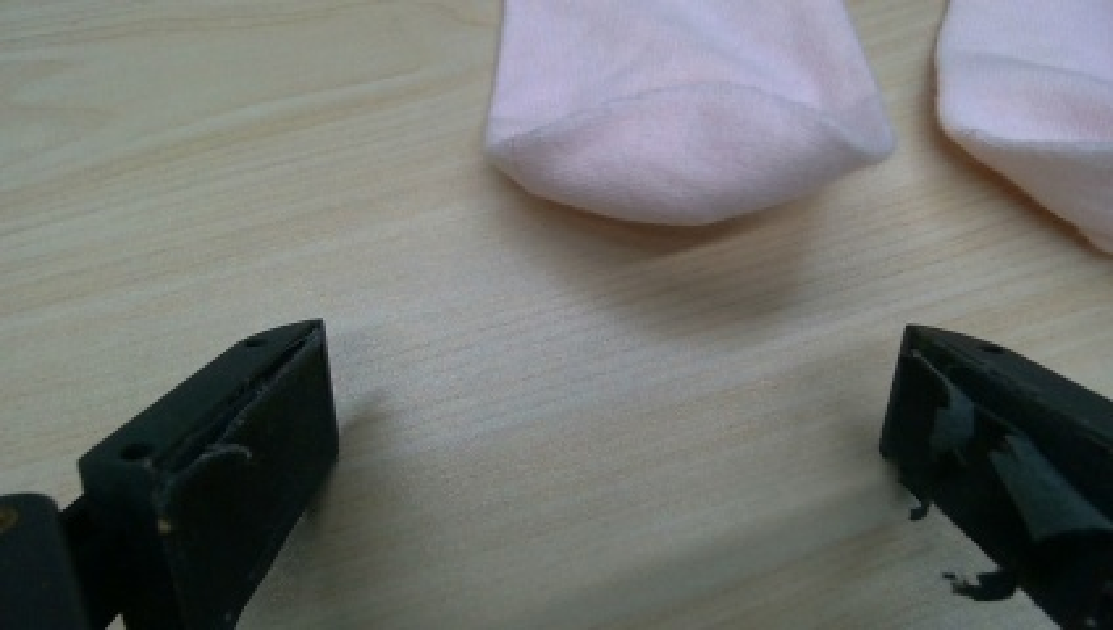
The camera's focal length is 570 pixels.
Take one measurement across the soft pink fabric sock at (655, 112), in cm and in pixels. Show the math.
Physical span ≈ 8.5 cm
Edge pixels: (492, 112), (883, 112)
Span in the image = 883 - 492 = 391 px
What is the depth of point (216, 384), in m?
0.067
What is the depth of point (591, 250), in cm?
11.4
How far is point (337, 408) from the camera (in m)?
0.100
